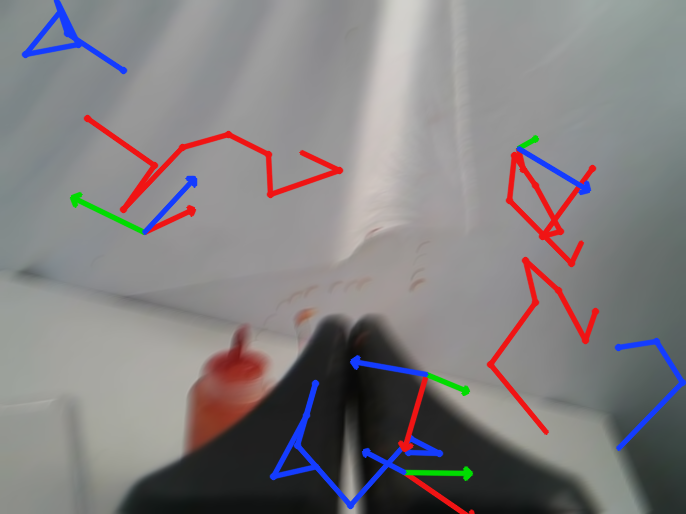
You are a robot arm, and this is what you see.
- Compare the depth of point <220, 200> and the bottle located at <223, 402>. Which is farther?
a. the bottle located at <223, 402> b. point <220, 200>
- b.
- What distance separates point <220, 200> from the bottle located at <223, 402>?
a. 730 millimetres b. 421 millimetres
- b.
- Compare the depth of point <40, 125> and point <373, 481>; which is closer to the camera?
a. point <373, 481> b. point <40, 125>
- a.
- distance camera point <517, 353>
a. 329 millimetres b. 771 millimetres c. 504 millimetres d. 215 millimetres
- b.
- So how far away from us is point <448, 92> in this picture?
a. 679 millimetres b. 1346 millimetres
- a.
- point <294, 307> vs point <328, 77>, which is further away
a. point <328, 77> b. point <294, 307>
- b.
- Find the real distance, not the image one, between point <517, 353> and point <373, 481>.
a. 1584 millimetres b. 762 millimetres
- b.
